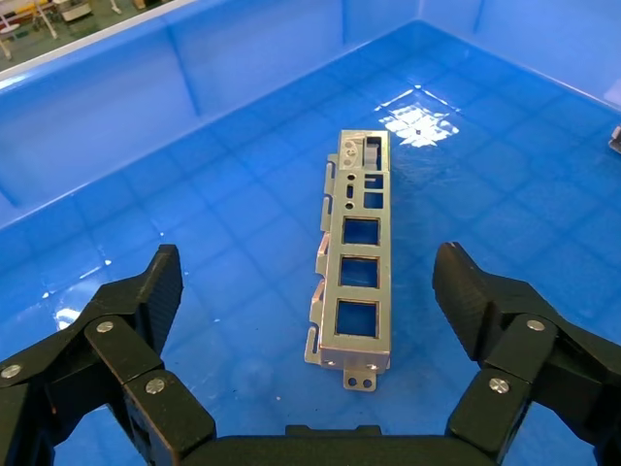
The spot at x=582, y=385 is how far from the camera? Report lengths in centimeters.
10.3
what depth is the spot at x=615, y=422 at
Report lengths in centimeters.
9.7
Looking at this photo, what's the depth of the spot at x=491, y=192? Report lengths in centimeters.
24.4
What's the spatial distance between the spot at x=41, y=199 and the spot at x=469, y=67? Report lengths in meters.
0.313
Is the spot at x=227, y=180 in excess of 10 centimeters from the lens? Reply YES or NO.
YES
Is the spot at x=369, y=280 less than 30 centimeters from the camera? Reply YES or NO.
YES
